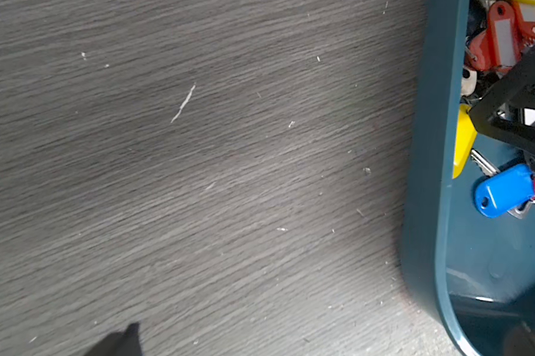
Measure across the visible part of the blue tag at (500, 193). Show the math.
Real size ≈ 4.1 cm
Edges: (475, 205), (533, 179)
Size in pixels = √((533 - 475)² + (205 - 179)²) = 64 px
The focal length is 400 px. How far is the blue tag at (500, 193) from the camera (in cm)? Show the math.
Depth = focal length × real size / size in pixels = 400 × 4.1 / 64 = 25.6 cm
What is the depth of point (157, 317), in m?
0.202
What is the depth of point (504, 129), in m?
0.208
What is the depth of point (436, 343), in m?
0.237
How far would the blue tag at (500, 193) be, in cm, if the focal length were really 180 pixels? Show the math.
Depth = focal length × real size / size in pixels = 180 × 4.1 / 64 = 11.5 cm
